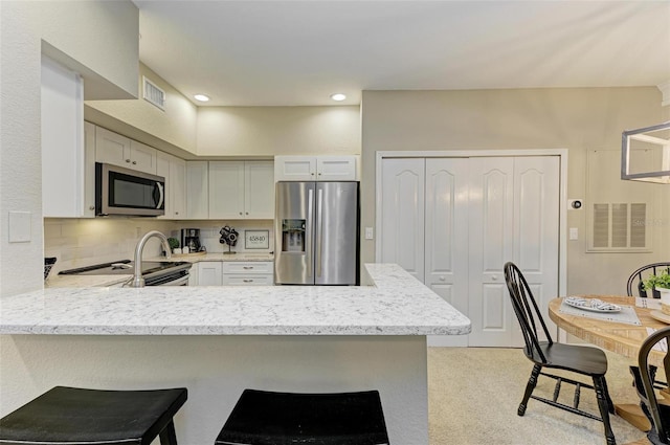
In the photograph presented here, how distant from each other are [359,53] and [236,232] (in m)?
2.63

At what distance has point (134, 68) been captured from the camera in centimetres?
192

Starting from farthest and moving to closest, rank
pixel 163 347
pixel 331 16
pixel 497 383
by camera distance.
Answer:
pixel 497 383, pixel 331 16, pixel 163 347

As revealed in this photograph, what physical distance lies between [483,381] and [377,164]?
82.2 inches

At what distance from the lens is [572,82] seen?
123 inches

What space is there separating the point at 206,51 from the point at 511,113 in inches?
111

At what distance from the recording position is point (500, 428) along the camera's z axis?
202cm

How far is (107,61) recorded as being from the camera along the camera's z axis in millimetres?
1699

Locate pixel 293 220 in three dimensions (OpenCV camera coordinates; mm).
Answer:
(-439, -22, 3578)

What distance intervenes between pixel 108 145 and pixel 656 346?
3.58m

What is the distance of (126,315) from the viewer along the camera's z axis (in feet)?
3.27

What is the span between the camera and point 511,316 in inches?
131

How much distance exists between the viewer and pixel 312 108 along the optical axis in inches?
150

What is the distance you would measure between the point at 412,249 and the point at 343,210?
31.7 inches

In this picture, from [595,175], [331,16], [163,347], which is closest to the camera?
[163,347]

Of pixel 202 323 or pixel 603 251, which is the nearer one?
pixel 202 323

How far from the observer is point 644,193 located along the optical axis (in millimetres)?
3223

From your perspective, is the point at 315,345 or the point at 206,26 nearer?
the point at 315,345

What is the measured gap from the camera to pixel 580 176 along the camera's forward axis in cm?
328

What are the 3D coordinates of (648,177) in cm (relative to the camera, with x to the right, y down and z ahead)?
(174, -25, 187)

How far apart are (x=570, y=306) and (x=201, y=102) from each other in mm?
3779

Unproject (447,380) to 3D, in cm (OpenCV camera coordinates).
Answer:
(88, 123, 263)

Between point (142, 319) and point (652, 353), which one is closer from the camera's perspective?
point (142, 319)
